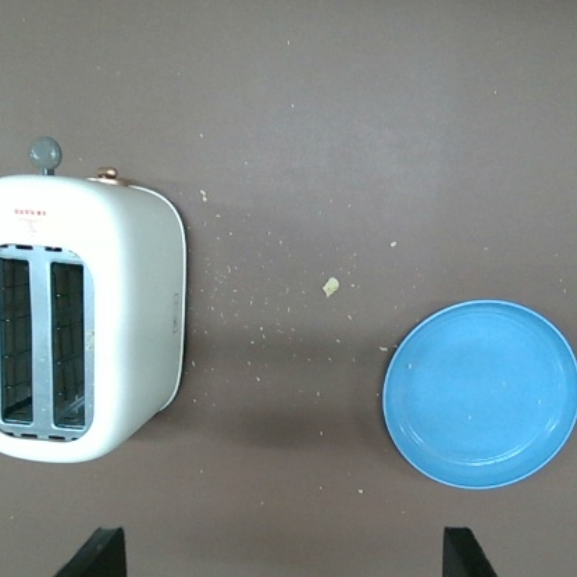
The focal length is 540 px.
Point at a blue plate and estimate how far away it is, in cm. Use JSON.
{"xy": [484, 378], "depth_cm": 55.4}
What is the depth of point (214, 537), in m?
0.61
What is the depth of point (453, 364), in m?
0.55
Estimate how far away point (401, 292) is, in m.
0.55
